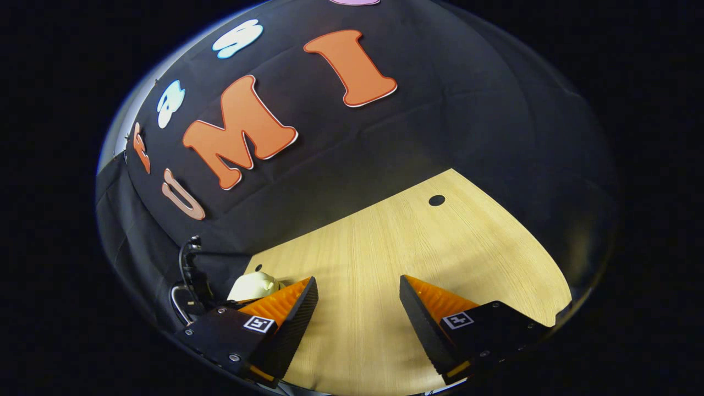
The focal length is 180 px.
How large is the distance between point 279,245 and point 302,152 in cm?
53.6

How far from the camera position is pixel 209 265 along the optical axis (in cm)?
72.3

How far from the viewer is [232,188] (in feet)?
1.755

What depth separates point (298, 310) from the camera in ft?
0.307

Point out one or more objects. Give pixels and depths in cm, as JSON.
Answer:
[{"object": "suitcase", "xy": [253, 286], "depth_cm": 31.8}]

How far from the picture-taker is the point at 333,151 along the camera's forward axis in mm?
512

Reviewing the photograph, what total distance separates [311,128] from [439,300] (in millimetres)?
508

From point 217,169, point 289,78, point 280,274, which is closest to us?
point 289,78

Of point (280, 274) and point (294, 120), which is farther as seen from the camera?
point (280, 274)

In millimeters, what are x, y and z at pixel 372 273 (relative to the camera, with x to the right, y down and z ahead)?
(52, 215, 442)

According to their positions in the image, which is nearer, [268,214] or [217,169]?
[217,169]

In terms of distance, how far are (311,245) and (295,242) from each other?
11.6 centimetres

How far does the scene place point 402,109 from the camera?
17.40 inches

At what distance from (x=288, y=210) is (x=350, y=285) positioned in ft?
1.265

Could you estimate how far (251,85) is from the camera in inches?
12.74

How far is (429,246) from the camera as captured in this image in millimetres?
418

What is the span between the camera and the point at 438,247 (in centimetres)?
40.2

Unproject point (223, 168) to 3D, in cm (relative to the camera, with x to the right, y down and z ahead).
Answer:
(-44.1, -13.5, 47.6)
